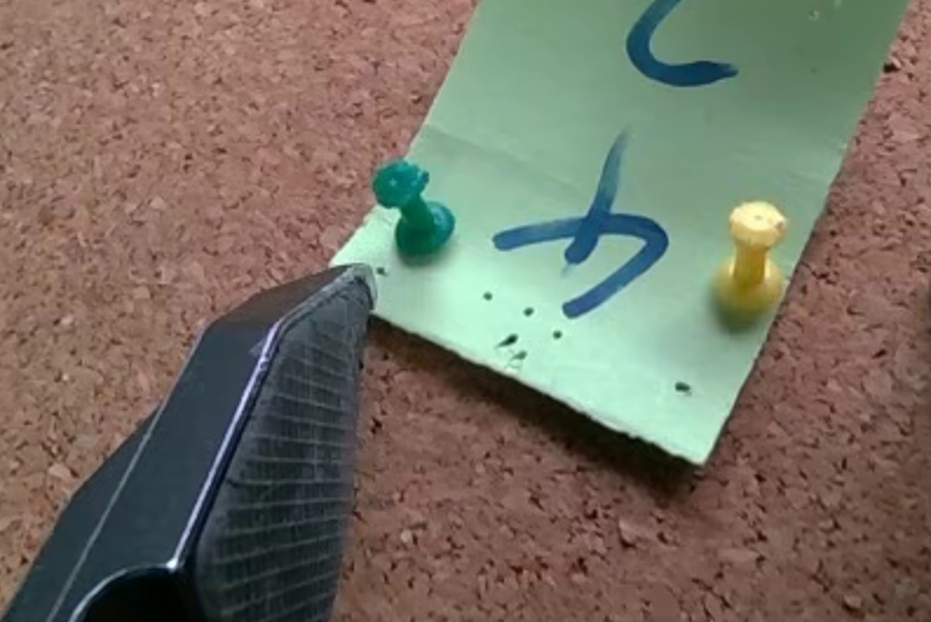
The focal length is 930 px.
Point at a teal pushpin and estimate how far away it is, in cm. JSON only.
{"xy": [425, 224], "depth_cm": 11.4}
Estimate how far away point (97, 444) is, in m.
0.110
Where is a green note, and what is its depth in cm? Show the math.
Location: (669, 64)
Edges: (478, 13), (837, 168)
Span in the image = √((837 - 478)² + (168 - 13)²) = 391 px
Physical span ≈ 5.3 cm
Depth = focal length × physical span / span in the image = 930 × 5.3 / 391 = 12.6 cm
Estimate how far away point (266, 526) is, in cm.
6.6
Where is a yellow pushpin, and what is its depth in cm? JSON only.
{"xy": [746, 282], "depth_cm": 10.7}
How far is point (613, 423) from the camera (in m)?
0.103
